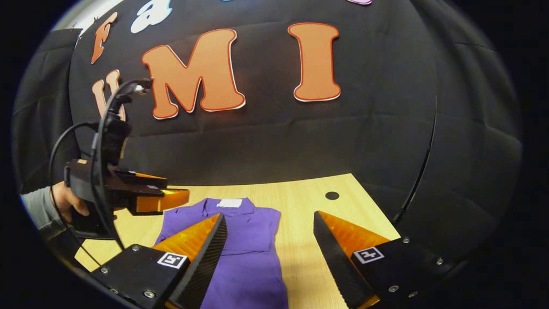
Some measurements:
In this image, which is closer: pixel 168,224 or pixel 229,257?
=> Pixel 229,257 is in front.
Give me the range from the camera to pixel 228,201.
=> Roughly 63.7cm.
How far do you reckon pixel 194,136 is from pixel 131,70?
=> approx 41.0cm
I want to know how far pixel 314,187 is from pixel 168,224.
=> Looks like 58.5cm.
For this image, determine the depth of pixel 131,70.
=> It's roughly 41.0cm from the lens.
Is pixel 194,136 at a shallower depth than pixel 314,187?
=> yes
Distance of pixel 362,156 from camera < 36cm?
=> no
